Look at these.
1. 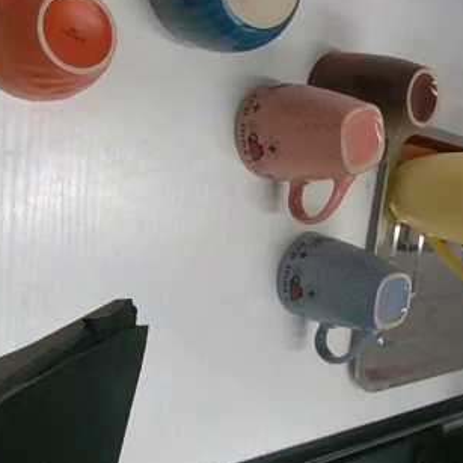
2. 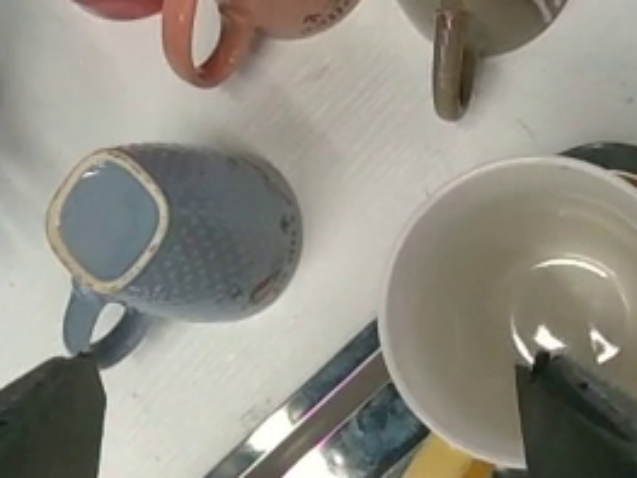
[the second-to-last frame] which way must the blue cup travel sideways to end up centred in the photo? Left.
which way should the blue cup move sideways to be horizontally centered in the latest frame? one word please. Right.
